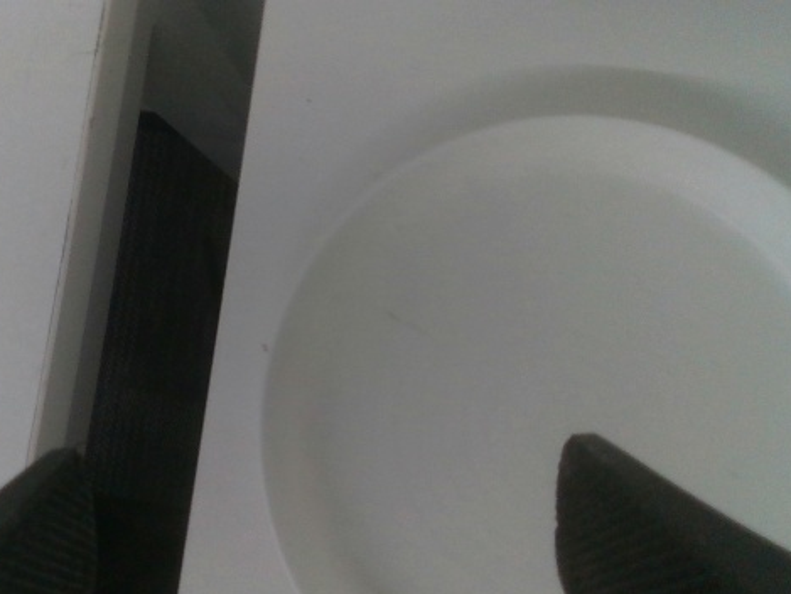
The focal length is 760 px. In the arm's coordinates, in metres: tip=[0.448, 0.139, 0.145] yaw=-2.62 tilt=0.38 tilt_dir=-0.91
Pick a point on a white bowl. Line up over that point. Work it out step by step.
White bowl: pixel (552, 338)
Spot straight below the gripper: (338, 401)
Offset right in the image ≈ 0.070 m
Offset up in the image ≈ 0.019 m
Image right, in the arm's axes = (cos(yaw), sin(yaw)) = (cos(-2.62), sin(-2.62)) = (-0.867, -0.498)
Image up, in the arm's axes = (-sin(yaw), cos(yaw)) = (0.498, -0.867)
Move = offset right · image right + offset up · image up = 0.070 · (-0.867, -0.498) + 0.019 · (0.498, -0.867) = (-0.051, -0.051) m
Goal = tip + move = (0.448, 0.139) + (-0.051, -0.051) = (0.397, 0.088) m
Distance to move = √((-0.051)² + (-0.051)²) = 0.072 m
Lined up to begin with (within 0.02 m)? 0.072 ≥ 0.02, so no
